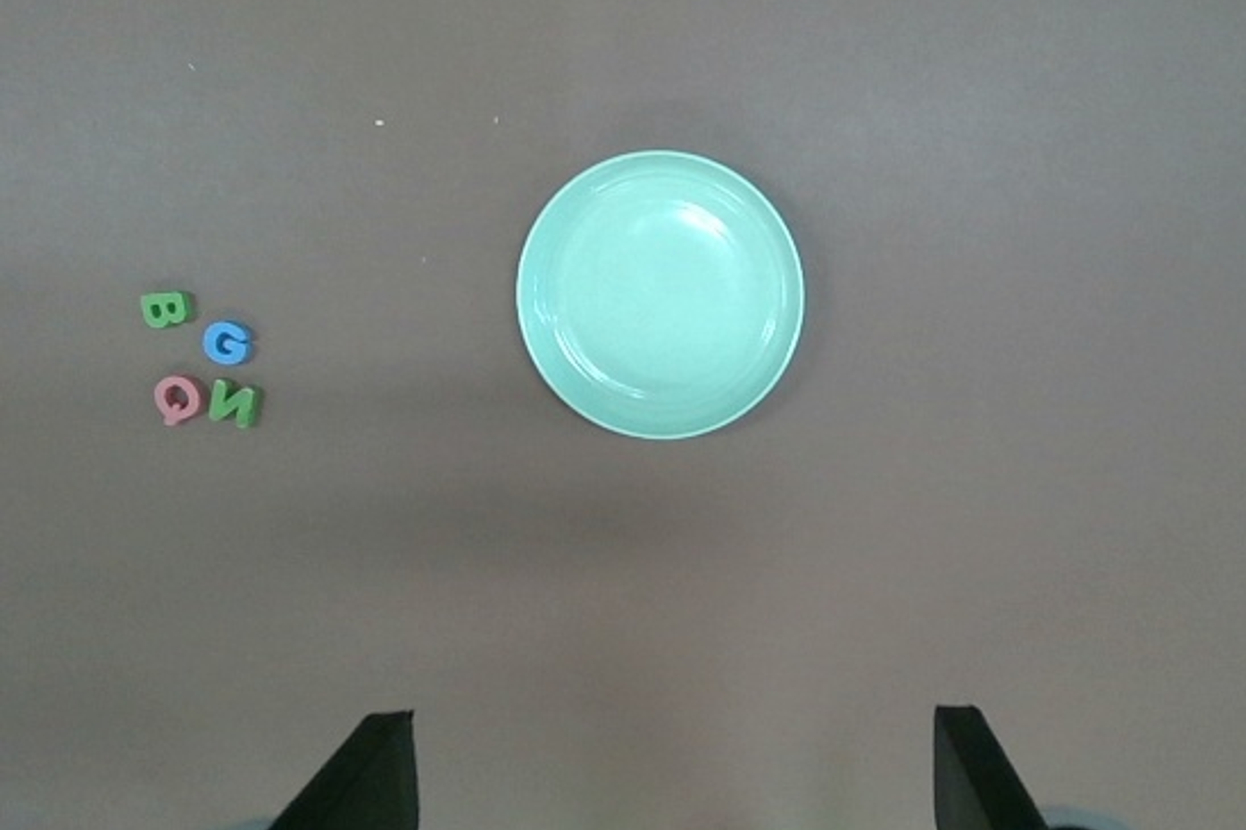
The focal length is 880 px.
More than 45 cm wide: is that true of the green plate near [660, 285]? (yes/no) No.
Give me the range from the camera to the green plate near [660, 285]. Roughly 62.5 cm.
